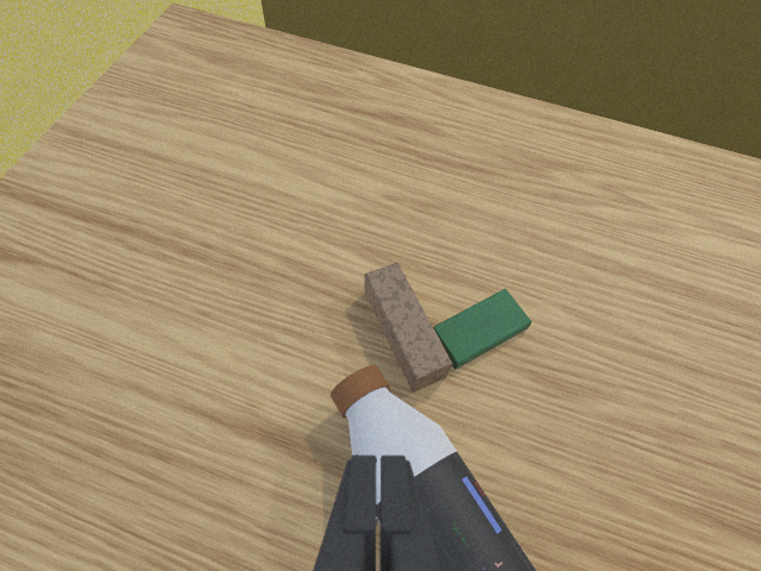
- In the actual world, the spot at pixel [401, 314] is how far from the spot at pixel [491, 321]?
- Roughly 5.9 centimetres.
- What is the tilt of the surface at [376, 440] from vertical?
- Roughly 57°.
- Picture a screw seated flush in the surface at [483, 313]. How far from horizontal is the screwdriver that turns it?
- Roughly 90°.
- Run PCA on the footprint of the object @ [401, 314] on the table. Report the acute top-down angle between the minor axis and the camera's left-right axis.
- Roughly 27°.
